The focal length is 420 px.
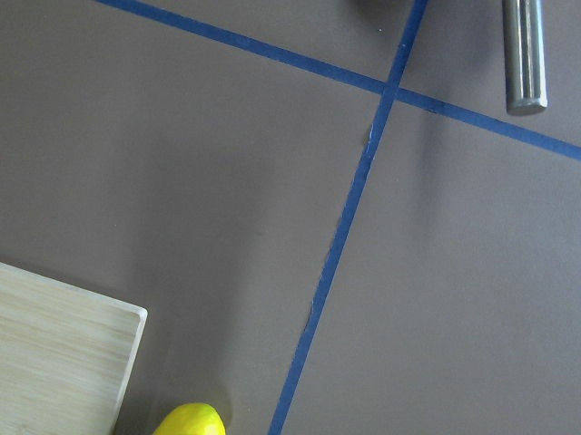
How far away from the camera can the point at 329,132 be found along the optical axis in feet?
1.089

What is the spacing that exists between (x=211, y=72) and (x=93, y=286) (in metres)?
0.196

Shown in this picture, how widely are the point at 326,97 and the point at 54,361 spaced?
0.300 meters

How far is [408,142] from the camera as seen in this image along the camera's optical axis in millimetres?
332

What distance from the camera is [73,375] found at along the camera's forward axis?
0.333 meters

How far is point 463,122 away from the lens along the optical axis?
13.04 inches

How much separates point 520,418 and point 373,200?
8.60 inches

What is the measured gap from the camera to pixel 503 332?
341mm

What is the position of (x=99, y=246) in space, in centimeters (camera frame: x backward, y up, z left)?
(-33.8, -2.5, 15.5)

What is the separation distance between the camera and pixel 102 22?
328mm

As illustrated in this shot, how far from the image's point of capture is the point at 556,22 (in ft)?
1.073

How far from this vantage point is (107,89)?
331mm

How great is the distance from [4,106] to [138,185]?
4.82 inches

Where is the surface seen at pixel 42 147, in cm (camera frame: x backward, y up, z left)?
(-33.3, 5.5, 19.8)

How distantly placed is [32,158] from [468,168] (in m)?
0.348

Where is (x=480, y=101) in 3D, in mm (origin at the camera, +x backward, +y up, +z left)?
(-330, 90, -149)

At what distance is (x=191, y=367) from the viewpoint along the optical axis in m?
0.343

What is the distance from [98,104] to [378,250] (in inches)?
9.86
